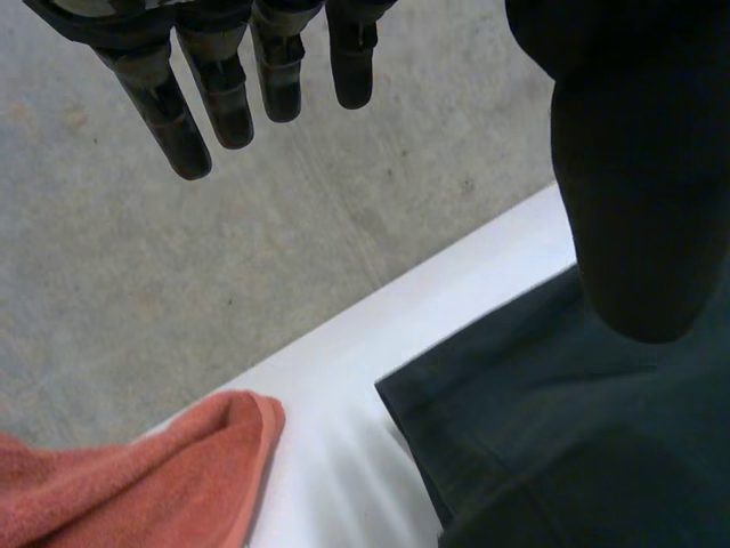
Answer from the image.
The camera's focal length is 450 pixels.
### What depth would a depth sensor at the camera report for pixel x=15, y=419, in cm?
~58.8 cm.

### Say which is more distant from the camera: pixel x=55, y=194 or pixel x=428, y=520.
Pixel x=55, y=194.

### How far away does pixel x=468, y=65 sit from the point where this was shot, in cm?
~72.2 cm.

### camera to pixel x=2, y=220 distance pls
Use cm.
~56.3 cm.

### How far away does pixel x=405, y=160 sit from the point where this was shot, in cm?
~70.7 cm.

